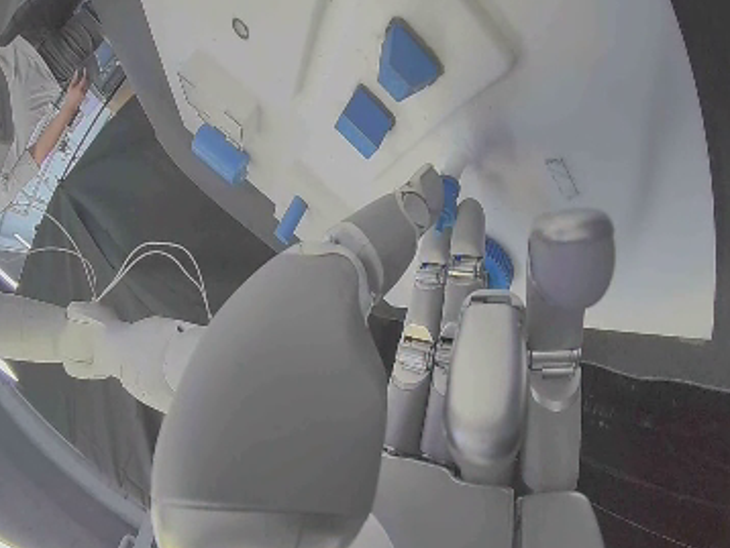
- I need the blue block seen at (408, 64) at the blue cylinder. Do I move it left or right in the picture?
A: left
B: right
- A
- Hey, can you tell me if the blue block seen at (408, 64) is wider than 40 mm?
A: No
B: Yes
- A
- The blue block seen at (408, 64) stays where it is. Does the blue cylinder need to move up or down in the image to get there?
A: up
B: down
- A
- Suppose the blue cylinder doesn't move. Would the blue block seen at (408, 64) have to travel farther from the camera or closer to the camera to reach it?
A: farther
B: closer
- A
